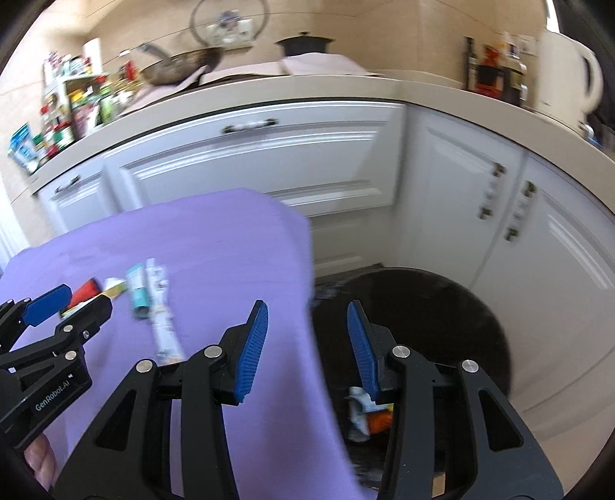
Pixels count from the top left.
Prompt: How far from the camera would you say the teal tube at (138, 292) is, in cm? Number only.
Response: 18

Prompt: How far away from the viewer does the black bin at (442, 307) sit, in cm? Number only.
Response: 30

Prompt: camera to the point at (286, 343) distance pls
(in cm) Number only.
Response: 16

